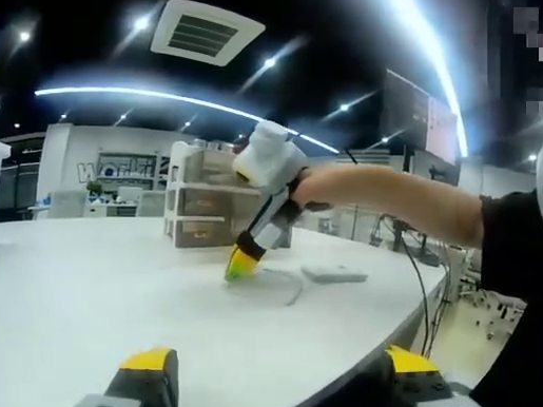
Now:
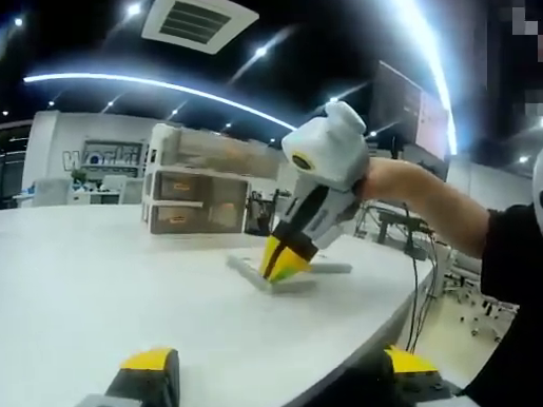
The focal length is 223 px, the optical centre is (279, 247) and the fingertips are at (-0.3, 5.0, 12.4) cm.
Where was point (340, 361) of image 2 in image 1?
[350, 365]
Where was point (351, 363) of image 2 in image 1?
[362, 367]
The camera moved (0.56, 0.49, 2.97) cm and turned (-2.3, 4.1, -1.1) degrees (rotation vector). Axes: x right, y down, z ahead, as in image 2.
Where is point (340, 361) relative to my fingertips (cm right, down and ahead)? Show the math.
In image 1: (350, 365)
Lens distortion: too large to triangulate
Estimated depth ≈ 15.0 cm
Right of the camera ≈ 4.6 cm
Down from the camera ≈ 8.7 cm
Offset = (right, down, depth) − fingertips = (4.6, 8.7, 15.0) − (-0.3, 5.0, 12.4) = (4.9, 3.7, 2.6) cm
Between the fingers? no
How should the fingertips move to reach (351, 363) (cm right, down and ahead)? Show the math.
In image 1: (362, 367)
Lens distortion: too large to triangulate
Estimated depth ≈ 16.2 cm
Right of the camera ≈ 6.0 cm
Down from the camera ≈ 9.7 cm
Offset = (right, down, depth) − fingertips = (6.0, 9.7, 16.2) − (-0.3, 5.0, 12.4) = (6.3, 4.7, 3.8) cm
Between the fingers? no
